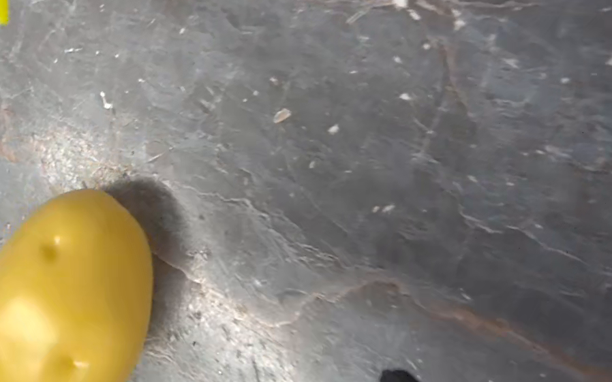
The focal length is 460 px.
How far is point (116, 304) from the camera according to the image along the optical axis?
0.148 m

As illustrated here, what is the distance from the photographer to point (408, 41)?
0.176 m

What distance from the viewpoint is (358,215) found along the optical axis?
182 millimetres

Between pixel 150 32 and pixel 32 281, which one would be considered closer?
pixel 32 281

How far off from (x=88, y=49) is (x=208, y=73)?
56 millimetres

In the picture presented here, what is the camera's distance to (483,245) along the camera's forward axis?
18.1 cm

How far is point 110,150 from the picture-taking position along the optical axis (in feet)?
0.598

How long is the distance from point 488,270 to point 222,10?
127 mm

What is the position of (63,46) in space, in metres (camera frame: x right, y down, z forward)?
(-0.106, -0.060, 0.179)

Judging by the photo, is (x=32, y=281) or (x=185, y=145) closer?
(x=32, y=281)

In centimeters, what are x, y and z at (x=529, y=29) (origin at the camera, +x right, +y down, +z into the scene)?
(6.8, -5.0, 17.5)

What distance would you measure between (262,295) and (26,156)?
119 mm

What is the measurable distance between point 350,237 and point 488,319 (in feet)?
0.158

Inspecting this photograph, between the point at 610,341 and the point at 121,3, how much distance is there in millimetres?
201

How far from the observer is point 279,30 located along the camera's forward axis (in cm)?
17.6

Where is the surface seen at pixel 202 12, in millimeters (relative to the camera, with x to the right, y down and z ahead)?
(-41, -67, 176)

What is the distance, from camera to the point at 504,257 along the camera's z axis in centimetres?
18.1

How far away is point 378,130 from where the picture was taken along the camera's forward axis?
0.586ft

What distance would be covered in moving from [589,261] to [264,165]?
103 millimetres

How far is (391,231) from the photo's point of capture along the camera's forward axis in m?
0.182
